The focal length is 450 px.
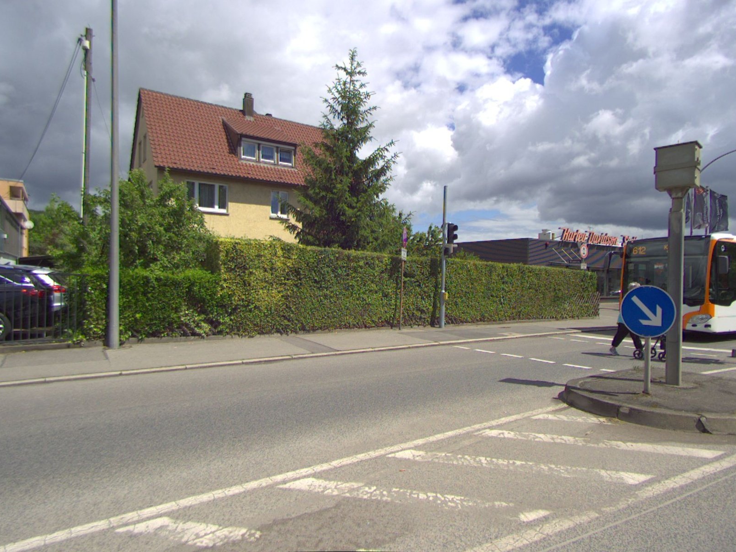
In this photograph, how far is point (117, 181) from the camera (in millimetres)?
9652

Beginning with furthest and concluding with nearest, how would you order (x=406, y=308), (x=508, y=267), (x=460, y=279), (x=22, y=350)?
(x=508, y=267) > (x=460, y=279) > (x=406, y=308) > (x=22, y=350)

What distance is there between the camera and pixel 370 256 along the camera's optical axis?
12714mm

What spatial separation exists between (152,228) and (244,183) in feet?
49.1

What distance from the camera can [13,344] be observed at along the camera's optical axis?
25.9 feet

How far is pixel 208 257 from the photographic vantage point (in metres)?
10.4

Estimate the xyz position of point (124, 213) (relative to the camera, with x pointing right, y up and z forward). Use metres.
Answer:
(-5.05, 1.24, 9.20)

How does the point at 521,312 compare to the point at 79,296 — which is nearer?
the point at 79,296

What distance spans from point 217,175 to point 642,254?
18763mm

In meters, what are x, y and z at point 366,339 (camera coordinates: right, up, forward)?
(-0.03, -1.43, 10.65)

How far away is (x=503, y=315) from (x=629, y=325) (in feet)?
36.1

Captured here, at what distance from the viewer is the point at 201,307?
9.95 m

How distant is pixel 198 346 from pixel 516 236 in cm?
2651

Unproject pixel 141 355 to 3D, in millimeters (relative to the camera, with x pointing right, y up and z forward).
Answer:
(-4124, -1388, 8056)

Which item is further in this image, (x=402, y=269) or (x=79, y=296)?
(x=402, y=269)

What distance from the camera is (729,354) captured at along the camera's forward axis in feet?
31.6

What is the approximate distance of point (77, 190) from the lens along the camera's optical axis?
355 inches

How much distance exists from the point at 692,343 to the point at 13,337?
14965 mm

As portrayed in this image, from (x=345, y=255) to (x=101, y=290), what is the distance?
5862 mm

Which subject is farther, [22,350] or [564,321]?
[564,321]

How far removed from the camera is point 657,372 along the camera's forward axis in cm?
668

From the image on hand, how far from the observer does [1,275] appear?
7865 mm

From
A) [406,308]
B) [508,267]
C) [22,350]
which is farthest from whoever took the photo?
[508,267]
